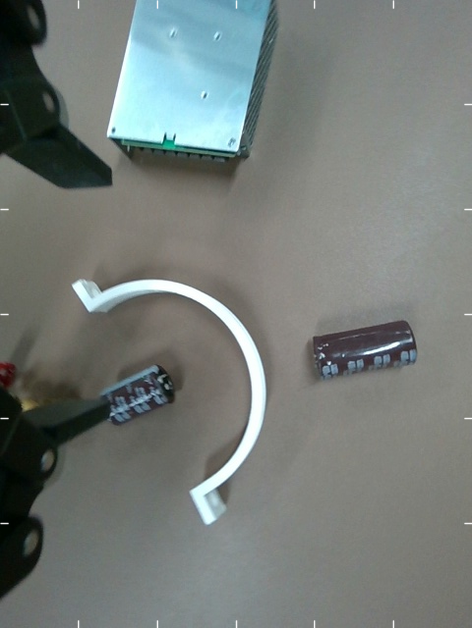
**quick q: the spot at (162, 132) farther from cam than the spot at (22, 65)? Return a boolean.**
True

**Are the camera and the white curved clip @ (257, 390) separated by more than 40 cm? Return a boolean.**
False

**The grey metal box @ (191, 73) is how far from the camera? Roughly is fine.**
Approximately 26 cm.

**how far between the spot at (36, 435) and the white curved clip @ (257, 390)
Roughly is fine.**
Approximately 18 cm.

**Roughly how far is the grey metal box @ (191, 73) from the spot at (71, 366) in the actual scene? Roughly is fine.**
Approximately 24 cm.

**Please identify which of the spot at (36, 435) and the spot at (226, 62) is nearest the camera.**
The spot at (36, 435).

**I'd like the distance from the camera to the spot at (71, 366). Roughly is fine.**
Approximately 31 cm.

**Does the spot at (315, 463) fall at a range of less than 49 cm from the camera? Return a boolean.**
True

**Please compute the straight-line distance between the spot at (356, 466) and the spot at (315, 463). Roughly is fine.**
Approximately 3 cm.

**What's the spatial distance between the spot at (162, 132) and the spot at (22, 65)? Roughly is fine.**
Approximately 17 cm.

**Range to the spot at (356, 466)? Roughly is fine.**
Approximately 26 cm.

